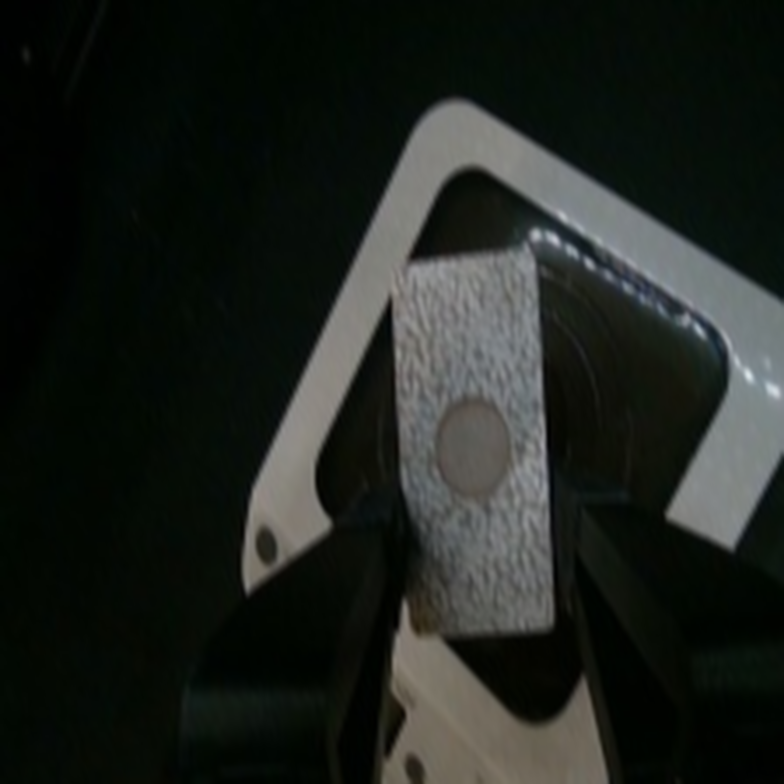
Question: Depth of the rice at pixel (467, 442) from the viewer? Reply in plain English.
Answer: Approximately 12.9 cm.

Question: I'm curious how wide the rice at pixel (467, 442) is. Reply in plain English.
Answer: About 3.5 cm, judging by the image.

